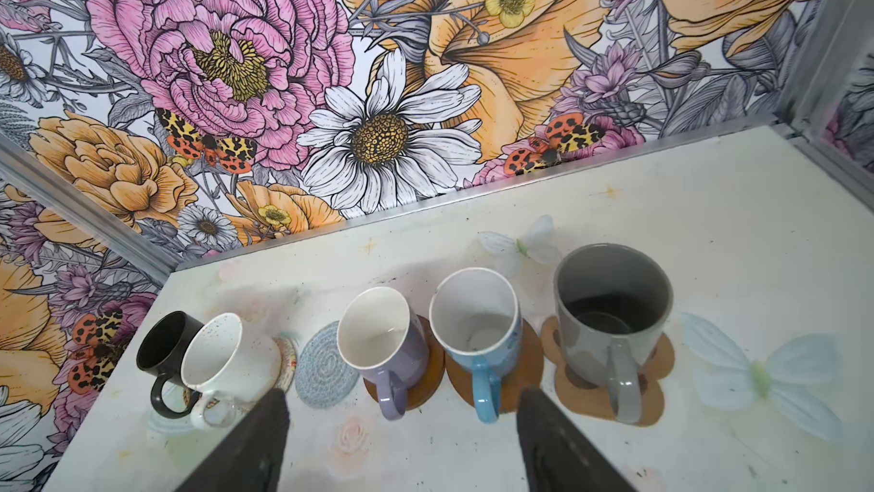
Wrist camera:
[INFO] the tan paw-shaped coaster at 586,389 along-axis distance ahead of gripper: 15.1 cm
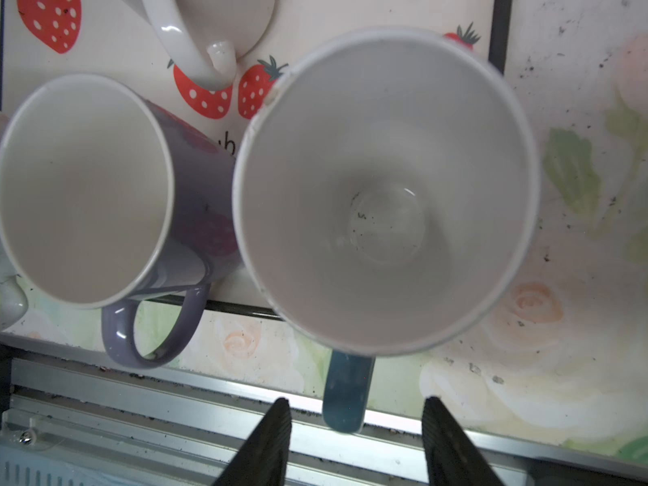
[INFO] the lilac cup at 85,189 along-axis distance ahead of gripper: 8.0 cm
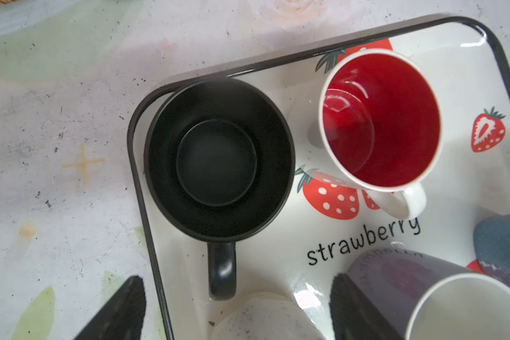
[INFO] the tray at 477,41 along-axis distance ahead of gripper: 21.7 cm
